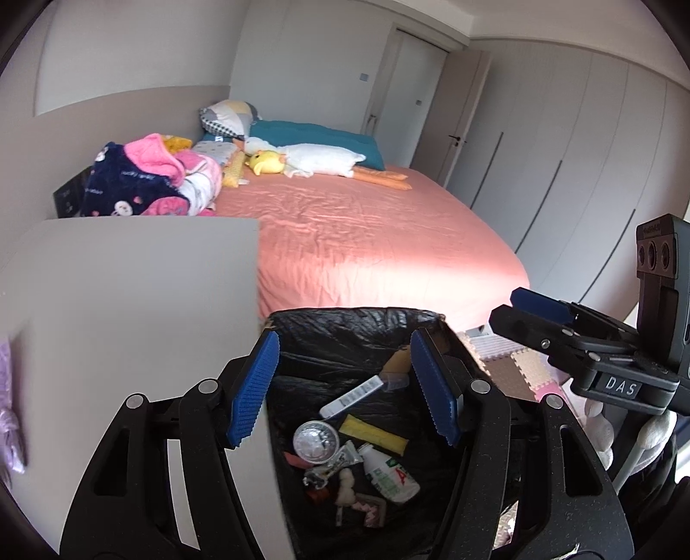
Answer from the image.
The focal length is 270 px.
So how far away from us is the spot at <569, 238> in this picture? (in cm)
133.1 cm
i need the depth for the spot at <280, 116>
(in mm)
2412 mm
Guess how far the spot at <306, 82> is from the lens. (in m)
2.244 m
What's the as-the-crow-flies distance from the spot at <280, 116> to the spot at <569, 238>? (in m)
2.853 m
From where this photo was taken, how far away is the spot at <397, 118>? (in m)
3.591 m
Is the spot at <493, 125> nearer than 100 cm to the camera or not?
Nope
